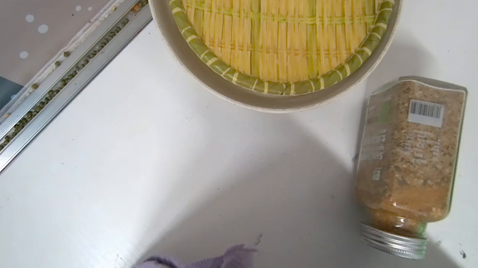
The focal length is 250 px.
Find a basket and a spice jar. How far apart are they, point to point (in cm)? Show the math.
Basket: at (282, 6), depth ≈ 20.4 cm
Spice jar: at (416, 107), depth ≈ 16.5 cm
Gap in the image plane ≈ 11.7 cm
Depth gap = 20.4 − 16.5 = 3.9 cm
Distance = √(gap in the image plane² + depth gap²) = √(11.7² + 3.9²) = 12.3 cm
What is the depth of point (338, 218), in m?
0.211
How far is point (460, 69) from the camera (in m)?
0.222
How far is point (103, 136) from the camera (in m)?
0.206
